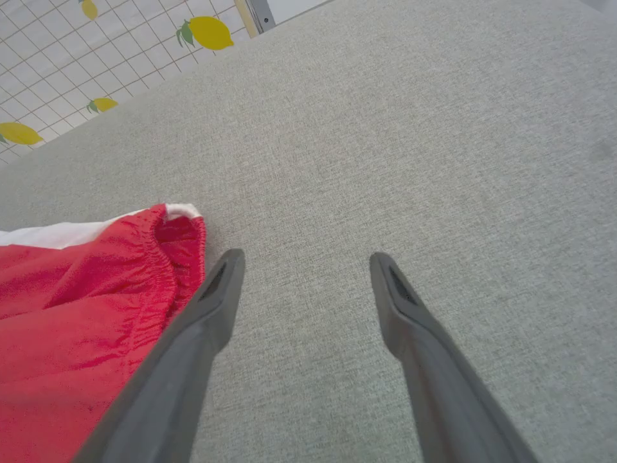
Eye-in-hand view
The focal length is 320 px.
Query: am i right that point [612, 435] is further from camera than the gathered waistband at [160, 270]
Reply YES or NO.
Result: NO
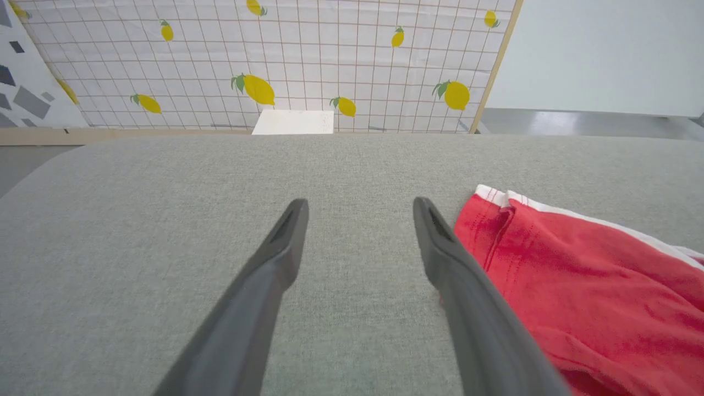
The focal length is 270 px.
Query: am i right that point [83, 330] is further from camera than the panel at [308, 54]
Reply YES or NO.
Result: NO
